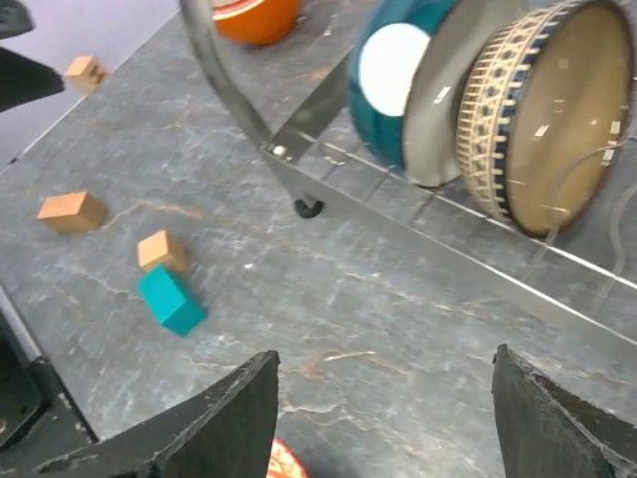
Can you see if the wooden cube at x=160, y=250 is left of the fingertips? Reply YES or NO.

YES

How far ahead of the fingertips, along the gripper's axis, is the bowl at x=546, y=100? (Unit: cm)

About 17 centimetres

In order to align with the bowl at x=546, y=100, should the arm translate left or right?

Right

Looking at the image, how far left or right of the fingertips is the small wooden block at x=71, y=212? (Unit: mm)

278 millimetres left

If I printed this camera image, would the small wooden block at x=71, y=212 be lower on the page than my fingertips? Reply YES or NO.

NO

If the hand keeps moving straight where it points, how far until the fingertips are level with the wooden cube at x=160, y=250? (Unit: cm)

About 21 centimetres

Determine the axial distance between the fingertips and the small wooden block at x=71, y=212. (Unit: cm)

About 28 centimetres

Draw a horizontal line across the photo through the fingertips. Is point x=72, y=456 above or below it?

Below

